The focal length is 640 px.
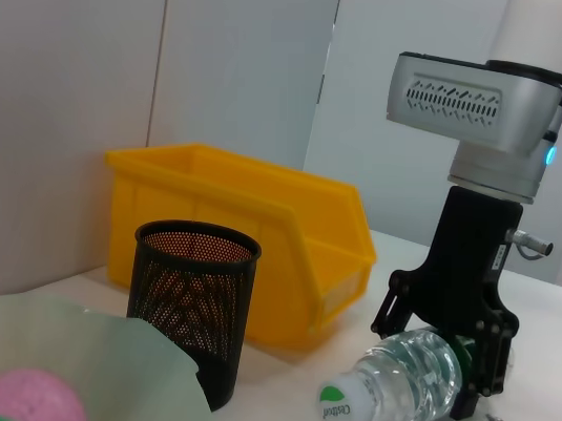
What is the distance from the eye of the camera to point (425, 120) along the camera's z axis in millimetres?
414

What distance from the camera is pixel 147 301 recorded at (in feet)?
1.284

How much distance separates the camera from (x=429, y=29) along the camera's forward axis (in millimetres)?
913

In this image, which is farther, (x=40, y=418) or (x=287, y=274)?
(x=287, y=274)

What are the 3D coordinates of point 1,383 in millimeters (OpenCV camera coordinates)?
(-131, 81, 300)

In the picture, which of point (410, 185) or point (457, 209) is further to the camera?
point (410, 185)

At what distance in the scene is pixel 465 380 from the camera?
439 millimetres

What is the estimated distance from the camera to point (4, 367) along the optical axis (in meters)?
0.378

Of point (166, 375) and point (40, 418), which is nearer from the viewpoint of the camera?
point (40, 418)

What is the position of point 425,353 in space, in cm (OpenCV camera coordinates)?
(9.6, 9.5, 42.9)

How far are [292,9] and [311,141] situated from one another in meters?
0.228

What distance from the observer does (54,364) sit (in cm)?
38.5

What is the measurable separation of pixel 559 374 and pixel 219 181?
35.9 cm

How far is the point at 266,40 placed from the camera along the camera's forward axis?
2.541 feet

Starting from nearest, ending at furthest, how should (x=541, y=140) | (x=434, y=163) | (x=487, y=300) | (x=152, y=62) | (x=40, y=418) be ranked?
1. (x=40, y=418)
2. (x=541, y=140)
3. (x=487, y=300)
4. (x=152, y=62)
5. (x=434, y=163)

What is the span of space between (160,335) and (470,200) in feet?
0.725

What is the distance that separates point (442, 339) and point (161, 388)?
199mm

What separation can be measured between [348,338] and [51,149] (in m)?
0.294

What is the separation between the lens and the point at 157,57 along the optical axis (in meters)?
0.595

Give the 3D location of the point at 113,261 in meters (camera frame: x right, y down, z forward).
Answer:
(-0.149, 0.046, 0.569)

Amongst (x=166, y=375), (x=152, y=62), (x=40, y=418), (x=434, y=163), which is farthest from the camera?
(x=434, y=163)

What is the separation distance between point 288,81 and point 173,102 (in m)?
0.262

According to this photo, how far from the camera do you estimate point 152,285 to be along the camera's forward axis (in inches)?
15.23
